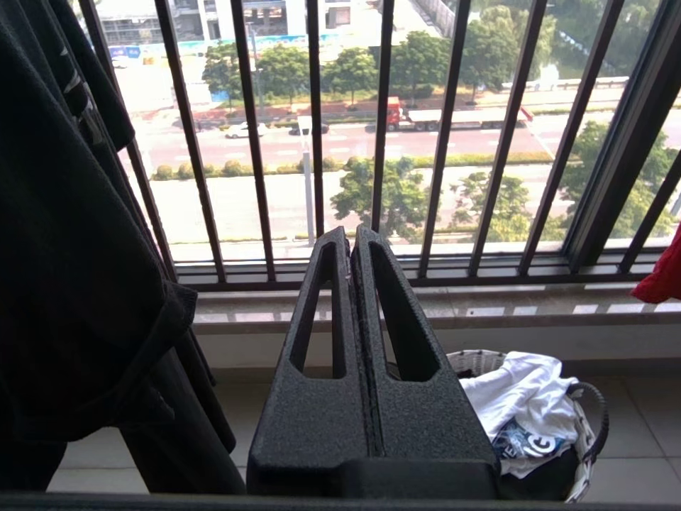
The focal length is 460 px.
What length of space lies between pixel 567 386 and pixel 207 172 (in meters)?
0.884

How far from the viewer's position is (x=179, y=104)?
935mm

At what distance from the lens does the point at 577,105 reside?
3.209 ft

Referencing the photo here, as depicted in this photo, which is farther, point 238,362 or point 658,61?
point 238,362

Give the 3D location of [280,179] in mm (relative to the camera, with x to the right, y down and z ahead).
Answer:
(-144, -178, 1080)

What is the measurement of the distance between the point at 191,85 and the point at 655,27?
2.971ft

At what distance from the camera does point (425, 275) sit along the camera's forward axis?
1.223 m

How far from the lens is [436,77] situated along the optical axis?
0.934 meters

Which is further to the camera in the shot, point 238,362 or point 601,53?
point 238,362

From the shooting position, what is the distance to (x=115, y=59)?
0.879 meters

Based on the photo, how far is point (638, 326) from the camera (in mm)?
1235

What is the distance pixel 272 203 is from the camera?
1.124 m

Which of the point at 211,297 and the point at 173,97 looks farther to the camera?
the point at 211,297

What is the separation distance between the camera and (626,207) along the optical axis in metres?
1.190

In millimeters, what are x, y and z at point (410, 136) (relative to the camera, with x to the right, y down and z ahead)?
(147, -256, 1017)

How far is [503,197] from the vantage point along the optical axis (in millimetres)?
1140

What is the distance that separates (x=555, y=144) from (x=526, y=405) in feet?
1.842

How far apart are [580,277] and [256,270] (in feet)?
2.782

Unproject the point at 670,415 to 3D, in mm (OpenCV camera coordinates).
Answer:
(874, 427, 1286)

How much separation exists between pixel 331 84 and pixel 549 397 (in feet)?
2.467

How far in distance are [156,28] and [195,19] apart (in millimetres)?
77
